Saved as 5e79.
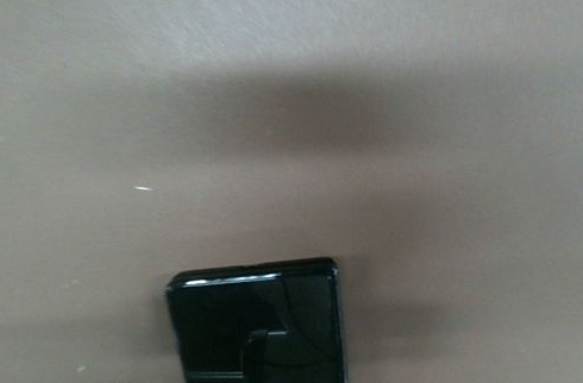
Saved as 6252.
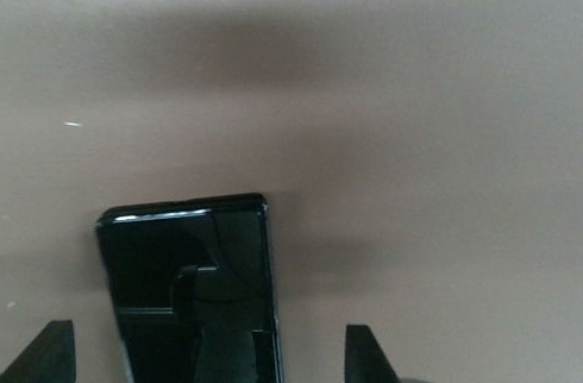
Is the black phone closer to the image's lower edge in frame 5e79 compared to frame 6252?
yes
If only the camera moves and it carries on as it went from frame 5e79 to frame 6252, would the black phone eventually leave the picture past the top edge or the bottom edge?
the top edge
